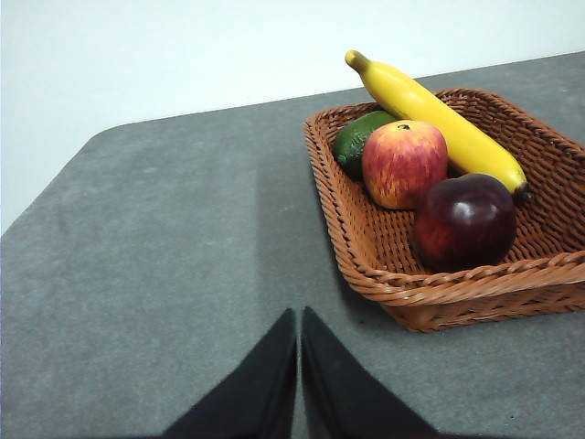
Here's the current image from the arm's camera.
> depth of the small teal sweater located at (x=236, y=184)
No small teal sweater in this image
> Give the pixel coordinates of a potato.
Not visible
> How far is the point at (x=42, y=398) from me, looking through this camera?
25.5 cm
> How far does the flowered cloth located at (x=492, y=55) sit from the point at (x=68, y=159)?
Can't see any flowered cloth
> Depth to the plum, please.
25.1 cm
